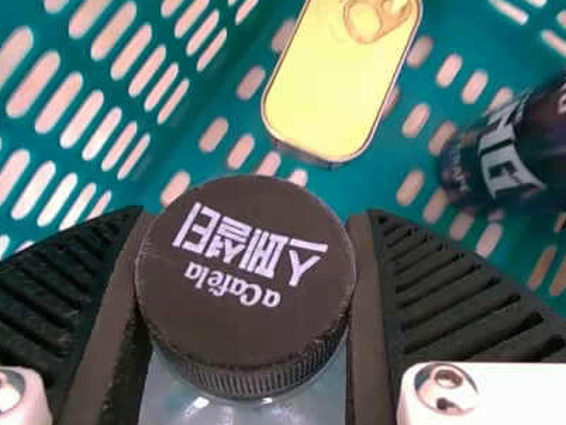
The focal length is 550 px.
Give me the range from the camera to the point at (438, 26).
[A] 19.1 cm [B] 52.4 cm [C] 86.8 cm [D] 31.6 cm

[D] 31.6 cm

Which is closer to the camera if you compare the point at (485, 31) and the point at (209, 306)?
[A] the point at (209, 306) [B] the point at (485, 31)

[A] the point at (209, 306)

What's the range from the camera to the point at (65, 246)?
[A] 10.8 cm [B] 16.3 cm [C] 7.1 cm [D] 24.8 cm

[A] 10.8 cm

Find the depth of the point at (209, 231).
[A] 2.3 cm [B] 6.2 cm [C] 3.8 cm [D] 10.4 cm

[D] 10.4 cm

